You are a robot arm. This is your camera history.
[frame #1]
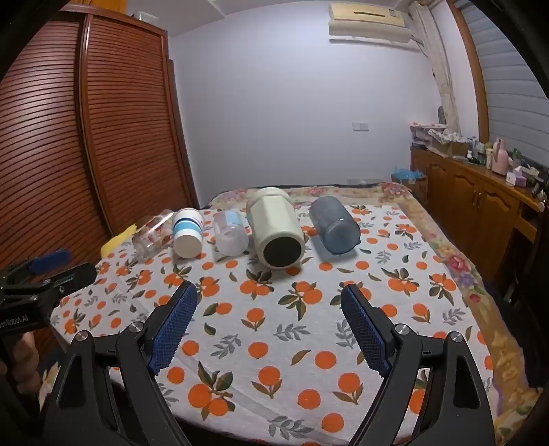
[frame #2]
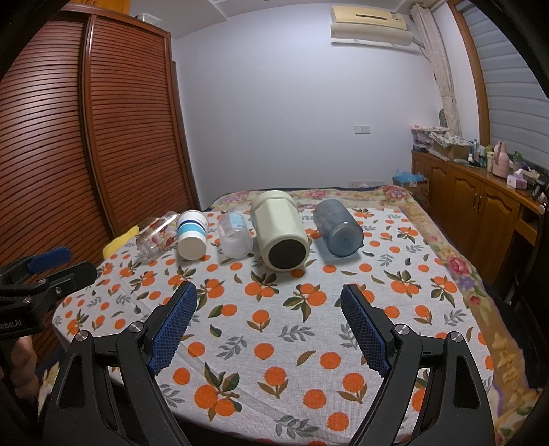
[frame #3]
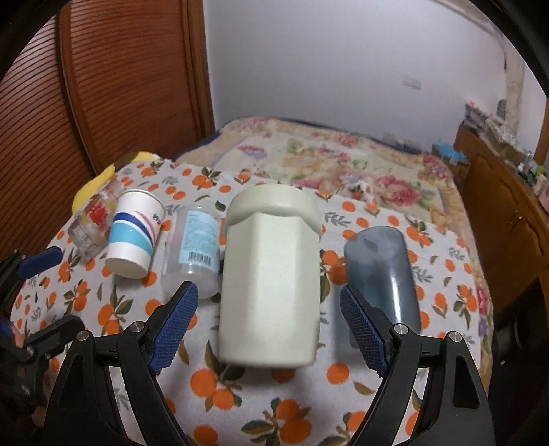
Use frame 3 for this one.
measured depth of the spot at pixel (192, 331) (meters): 0.171
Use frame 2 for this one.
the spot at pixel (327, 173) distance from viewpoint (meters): 2.146
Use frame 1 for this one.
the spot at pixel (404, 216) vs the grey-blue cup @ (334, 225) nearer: grey-blue cup @ (334, 225)
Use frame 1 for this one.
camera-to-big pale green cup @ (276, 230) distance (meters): 0.279
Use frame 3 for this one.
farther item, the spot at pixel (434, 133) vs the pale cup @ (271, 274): spot at pixel (434, 133)
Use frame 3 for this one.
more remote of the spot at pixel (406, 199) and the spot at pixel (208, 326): spot at pixel (406, 199)
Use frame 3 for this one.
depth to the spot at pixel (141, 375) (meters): 0.046
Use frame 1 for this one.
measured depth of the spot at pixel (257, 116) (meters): 1.992
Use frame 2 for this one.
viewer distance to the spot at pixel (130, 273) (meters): 0.338
